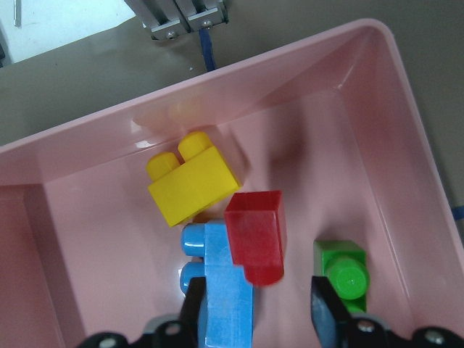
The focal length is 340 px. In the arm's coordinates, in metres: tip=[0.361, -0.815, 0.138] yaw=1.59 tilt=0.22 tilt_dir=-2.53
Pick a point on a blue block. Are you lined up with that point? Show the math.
Blue block: at (228, 291)
Going straight down, the gripper lands at: (261, 279)
Error right in the image ≈ -0.028 m
Error up in the image ≈ -0.024 m
Image right, in the arm's axes = (cos(yaw), sin(yaw)) = (cos(1.59), sin(1.59)) = (-0.019, 1.000)
Image up, in the arm's axes = (-sin(yaw), cos(yaw)) = (-1.000, -0.019)
Move = error right × image right + error up × image up = -0.028 × (-0.019, 1.000) + (-0.024) × (-1.000, -0.019) = (0.025, -0.028) m
Goal = tip + move = (0.361, -0.815) + (0.025, -0.028) = (0.386, -0.843) m
Length of the move = √(0.025² + (-0.028)²) = 0.038 m
Lined up (within 0.02 m)? 0.038 ≥ 0.02, so no
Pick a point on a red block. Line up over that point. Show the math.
Red block: at (254, 235)
Going straight down, the gripper lands at: (261, 279)
Error right in the image ≈ -0.003 m
Error up in the image ≈ 0.026 m
Image right, in the arm's axes = (cos(yaw), sin(yaw)) = (cos(1.59), sin(1.59)) = (-0.019, 1.000)
Image up, in the arm's axes = (-sin(yaw), cos(yaw)) = (-1.000, -0.019)
Move = error right × image right + error up × image up = -0.003 × (-0.019, 1.000) + 0.026 × (-1.000, -0.019) = (-0.026, -0.003) m
Goal = tip + move = (0.361, -0.815) + (-0.026, -0.003) = (0.335, -0.818) m
Length of the move = √((-0.026)² + (-0.003)²) = 0.026 m
Lined up already (within 0.02 m)? 0.026 ≥ 0.02, so no
